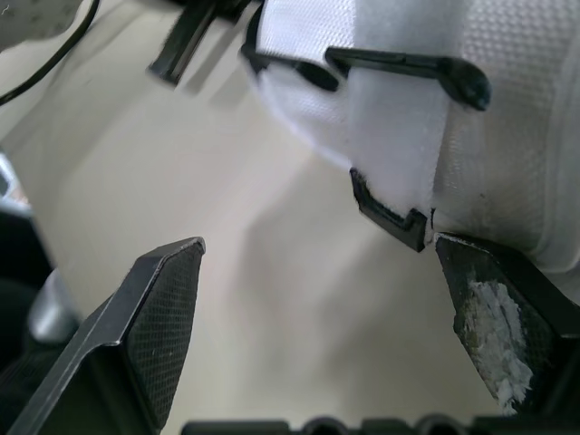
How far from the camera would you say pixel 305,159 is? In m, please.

0.127 m

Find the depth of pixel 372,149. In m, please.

0.086 m

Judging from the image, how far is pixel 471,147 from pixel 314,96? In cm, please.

4.6 cm

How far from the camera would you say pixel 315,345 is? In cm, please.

10.2 cm

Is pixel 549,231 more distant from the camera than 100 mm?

No

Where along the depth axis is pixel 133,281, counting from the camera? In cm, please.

7.0 cm

